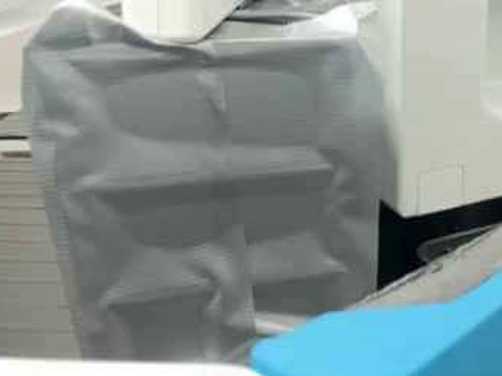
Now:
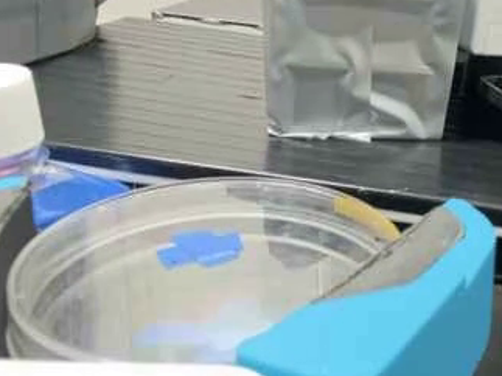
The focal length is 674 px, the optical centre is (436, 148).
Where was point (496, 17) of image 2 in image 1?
[428, 164]
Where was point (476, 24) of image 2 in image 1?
[401, 178]
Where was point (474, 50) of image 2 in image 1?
[403, 212]
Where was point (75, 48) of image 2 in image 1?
out of view
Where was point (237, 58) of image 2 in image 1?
hidden
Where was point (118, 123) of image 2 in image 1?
out of view
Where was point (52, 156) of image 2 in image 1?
out of view
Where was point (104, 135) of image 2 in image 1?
out of view
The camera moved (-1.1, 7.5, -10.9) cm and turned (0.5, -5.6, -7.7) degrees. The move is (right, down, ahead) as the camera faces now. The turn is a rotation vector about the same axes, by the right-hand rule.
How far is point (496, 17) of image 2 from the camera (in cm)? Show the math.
Match in image 1: (428, 164)
Lens distortion: small
With the camera's turn undone = (428, 164) rotated by (-0.5, 5.6, 7.7) degrees = (491, 173)
Disparity in y = 173 - 17 = 156 px
Pixels from centre = 173 - 148 = 25 px
Depth = (focal length * move down - pixels from centre * move ahead) / disparity = (674 * 7.5 - 25 * (-10.9)) / 156 = (5055 - (-272.5)) / 156 = 5327.5 / 156 = 34.2 cm
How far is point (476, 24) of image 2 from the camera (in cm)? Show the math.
Match in image 1: (401, 178)
Lens distortion: small
With the camera's turn undone = (401, 178) rotated by (-0.5, 5.6, 7.7) degrees = (463, 183)
Disparity in y = 183 - 24 = 159 px
Pixels from centre = 183 - 148 = 35 px
Depth = (focal length * move down - pixels from centre * move ahead) / disparity = (674 * 7.5 - 35 * (-10.9)) / 159 = (5055 - (-381.5)) / 159 = 5436.5 / 159 = 34.2 cm
